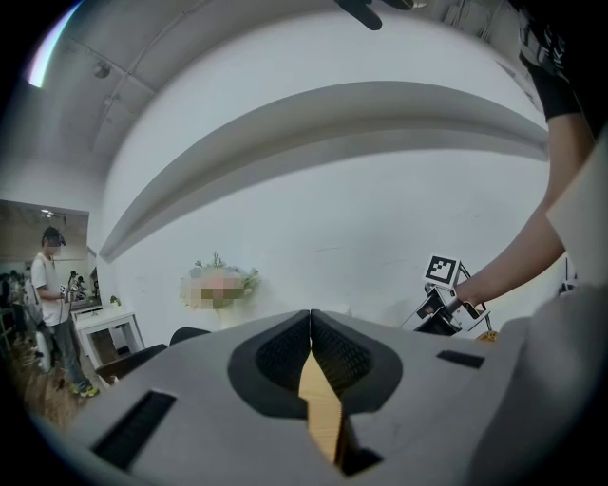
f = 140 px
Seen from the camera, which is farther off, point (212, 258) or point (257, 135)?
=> Point (212, 258)
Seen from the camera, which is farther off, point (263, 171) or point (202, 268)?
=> Point (263, 171)
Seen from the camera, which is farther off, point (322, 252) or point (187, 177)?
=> Point (187, 177)
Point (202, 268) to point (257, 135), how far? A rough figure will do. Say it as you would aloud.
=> Forty-nine centimetres
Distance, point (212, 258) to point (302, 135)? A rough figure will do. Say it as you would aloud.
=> Sixty centimetres
